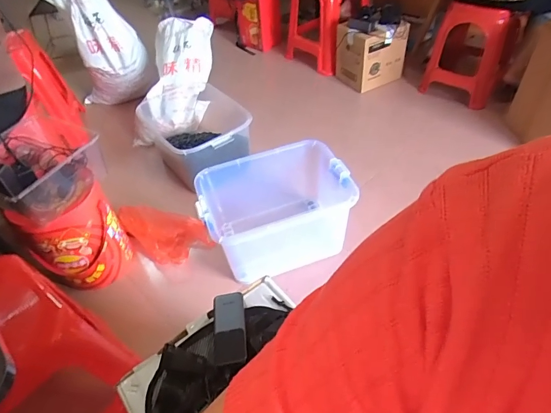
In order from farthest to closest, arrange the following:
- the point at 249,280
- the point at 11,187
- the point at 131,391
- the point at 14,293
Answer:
the point at 249,280, the point at 11,187, the point at 14,293, the point at 131,391

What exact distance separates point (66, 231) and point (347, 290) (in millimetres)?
1131

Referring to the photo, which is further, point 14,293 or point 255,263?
point 255,263

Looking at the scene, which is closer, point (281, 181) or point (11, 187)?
point (11, 187)

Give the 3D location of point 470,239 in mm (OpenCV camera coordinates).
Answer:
(78, 13, 154)

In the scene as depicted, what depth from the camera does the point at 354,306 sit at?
0.186 m

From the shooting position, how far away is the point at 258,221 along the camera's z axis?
1481 millimetres

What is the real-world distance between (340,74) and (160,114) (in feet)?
3.239

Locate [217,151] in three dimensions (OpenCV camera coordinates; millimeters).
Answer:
(-221, -207, 1455)

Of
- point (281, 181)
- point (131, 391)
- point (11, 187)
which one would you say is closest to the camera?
point (131, 391)

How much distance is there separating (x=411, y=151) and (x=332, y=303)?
188.4cm

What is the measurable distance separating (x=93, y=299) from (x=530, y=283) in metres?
1.297

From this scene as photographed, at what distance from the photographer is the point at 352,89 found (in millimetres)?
2070

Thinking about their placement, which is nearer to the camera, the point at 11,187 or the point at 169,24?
the point at 11,187

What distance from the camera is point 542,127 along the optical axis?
1796mm

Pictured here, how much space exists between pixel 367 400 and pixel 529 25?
225.5 centimetres

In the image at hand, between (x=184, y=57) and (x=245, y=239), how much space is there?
44.60 inches

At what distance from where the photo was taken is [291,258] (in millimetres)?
1243

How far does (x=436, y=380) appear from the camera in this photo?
0.157 m

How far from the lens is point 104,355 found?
2.630 feet

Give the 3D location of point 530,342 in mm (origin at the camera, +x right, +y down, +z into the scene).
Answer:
(96, 52, 146)

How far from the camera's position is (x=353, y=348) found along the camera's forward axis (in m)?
0.181

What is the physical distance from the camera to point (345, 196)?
4.617 feet
